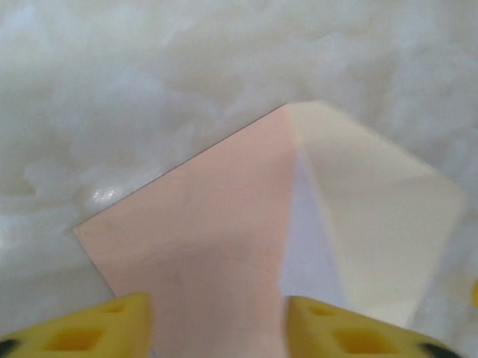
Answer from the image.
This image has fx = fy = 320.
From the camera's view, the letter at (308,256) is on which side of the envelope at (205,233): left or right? Right.
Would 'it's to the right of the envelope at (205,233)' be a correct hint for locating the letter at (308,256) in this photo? Yes.
